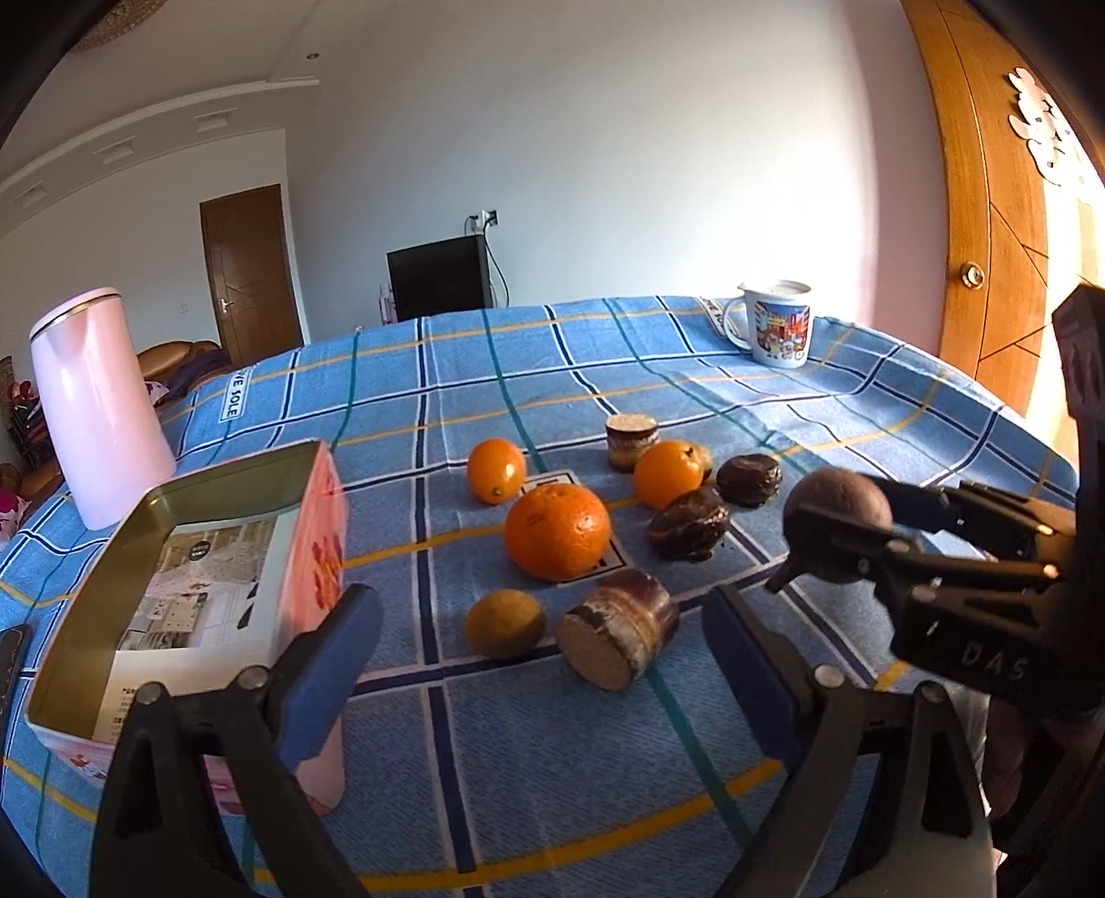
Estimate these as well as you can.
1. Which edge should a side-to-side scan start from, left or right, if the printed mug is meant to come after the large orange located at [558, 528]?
Left
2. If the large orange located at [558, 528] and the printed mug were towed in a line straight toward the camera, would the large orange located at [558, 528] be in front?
Yes
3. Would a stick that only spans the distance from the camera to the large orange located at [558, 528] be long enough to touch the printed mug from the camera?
No
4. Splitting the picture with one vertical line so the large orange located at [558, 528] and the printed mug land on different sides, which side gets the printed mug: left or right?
Right
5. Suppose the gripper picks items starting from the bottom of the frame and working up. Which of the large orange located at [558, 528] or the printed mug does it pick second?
The printed mug
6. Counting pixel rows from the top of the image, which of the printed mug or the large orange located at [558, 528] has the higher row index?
The large orange
